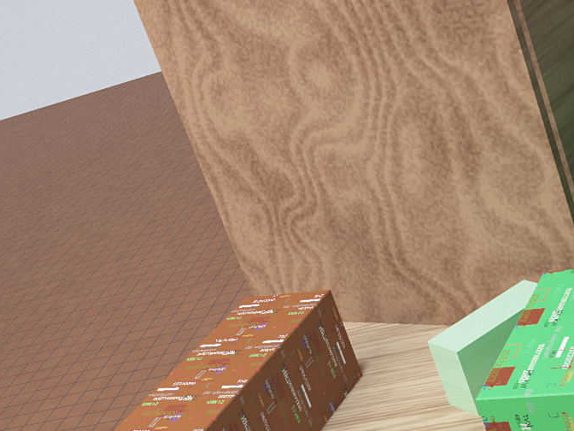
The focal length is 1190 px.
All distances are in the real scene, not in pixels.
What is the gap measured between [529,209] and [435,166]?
69 millimetres

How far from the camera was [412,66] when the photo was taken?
744 millimetres

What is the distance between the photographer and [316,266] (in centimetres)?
88.9

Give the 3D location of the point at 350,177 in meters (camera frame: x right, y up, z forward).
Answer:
(0.044, 0.026, 0.823)

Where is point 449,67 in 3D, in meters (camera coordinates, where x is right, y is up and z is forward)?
(0.100, 0.091, 0.726)

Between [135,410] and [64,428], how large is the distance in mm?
1813

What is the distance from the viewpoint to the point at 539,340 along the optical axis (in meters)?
0.62

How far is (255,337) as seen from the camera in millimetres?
757

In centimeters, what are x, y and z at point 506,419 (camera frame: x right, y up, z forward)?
(10.9, -10.1, 58.8)

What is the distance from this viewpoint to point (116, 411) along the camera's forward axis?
8.032ft

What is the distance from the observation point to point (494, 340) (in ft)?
2.32

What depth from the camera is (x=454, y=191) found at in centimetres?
77.1

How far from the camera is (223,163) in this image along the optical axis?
0.90m

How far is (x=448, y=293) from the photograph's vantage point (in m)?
0.82

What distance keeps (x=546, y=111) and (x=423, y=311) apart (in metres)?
0.20

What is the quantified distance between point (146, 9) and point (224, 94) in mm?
86
